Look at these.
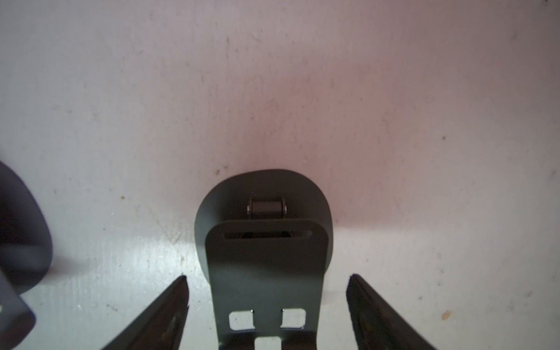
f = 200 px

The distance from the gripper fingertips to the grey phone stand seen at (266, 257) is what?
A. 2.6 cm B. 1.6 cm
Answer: B
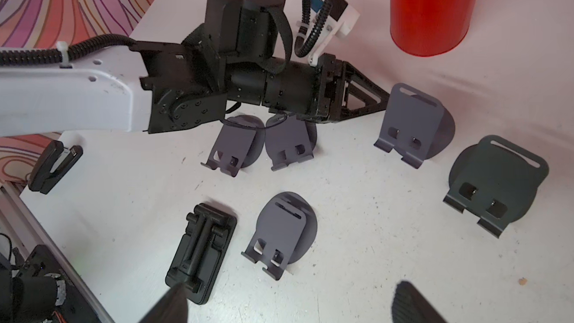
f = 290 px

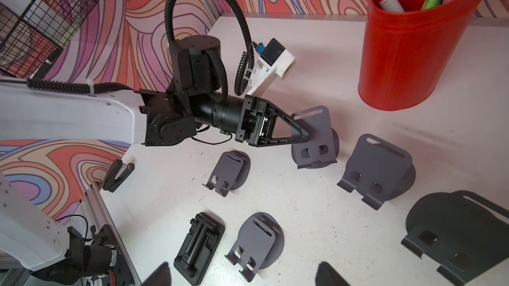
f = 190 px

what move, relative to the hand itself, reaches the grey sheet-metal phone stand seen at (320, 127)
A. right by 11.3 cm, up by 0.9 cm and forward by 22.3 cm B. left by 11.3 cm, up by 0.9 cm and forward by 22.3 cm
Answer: A
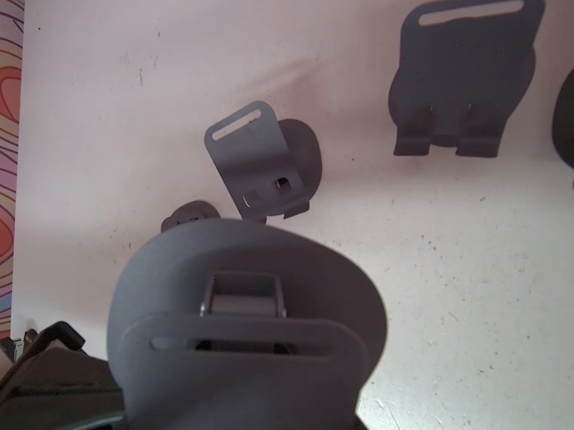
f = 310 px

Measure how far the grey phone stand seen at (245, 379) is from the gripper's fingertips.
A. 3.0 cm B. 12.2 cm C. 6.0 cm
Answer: A
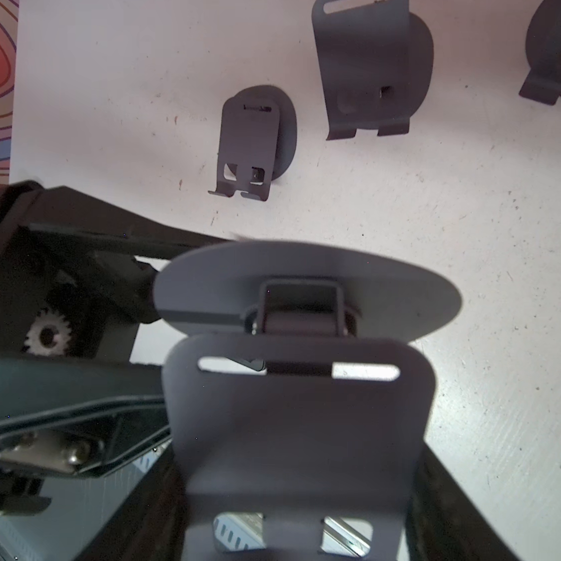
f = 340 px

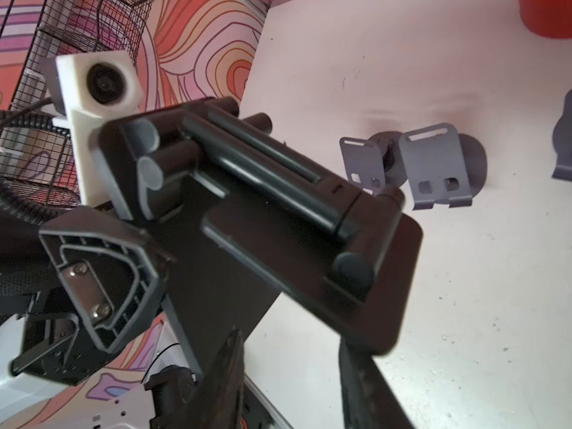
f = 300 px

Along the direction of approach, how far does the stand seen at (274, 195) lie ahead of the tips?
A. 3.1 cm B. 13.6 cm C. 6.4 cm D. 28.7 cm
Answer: A
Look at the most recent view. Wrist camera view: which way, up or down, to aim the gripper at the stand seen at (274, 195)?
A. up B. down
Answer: A
